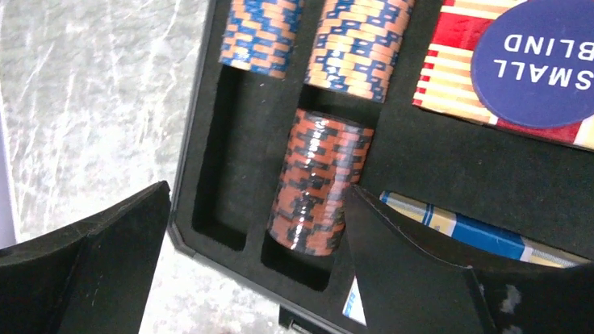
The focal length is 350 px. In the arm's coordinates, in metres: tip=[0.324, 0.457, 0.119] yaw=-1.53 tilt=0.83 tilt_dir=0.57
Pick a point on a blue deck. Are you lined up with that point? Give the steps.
Blue deck: pixel (469, 233)
Where the gripper would land, going straight down: (284, 176)
Gap right in the picture ≈ 0.081 m
Gap up in the picture ≈ -0.016 m
Picture right, in the arm's axes = (cos(yaw), sin(yaw)) = (cos(-1.53), sin(-1.53)) = (0.041, -0.999)
Picture up, in the arm's axes = (-sin(yaw), cos(yaw)) = (0.999, 0.041)
Move = gap right · picture right + gap up · picture up = 0.081 · (0.041, -0.999) + (-0.016) · (0.999, 0.041) = (-0.013, -0.082) m
Target = tip + move = (0.324, 0.457) + (-0.013, -0.082) = (0.311, 0.375) m
Distance to move = √((-0.013)² + (-0.082)²) = 0.083 m
Lined up (within 0.02 m)? 0.083 ≥ 0.02, so no
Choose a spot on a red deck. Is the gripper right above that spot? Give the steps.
Red deck: pixel (478, 3)
Where the gripper would land, going straight down: (284, 176)
Gap right in the picture ≈ 0.076 m
Gap up in the picture ≈ 0.076 m
Picture right, in the arm's axes = (cos(yaw), sin(yaw)) = (cos(-1.53), sin(-1.53)) = (0.041, -0.999)
Picture up, in the arm's axes = (-sin(yaw), cos(yaw)) = (0.999, 0.041)
Move = gap right · picture right + gap up · picture up = 0.076 · (0.041, -0.999) + 0.076 · (0.999, 0.041) = (0.079, -0.073) m
Target = tip + move = (0.324, 0.457) + (0.079, -0.073) = (0.403, 0.384) m
Distance to move = √(0.079² + (-0.073)²) = 0.108 m
Lined up (within 0.02 m)? 0.108 ≥ 0.02, so no
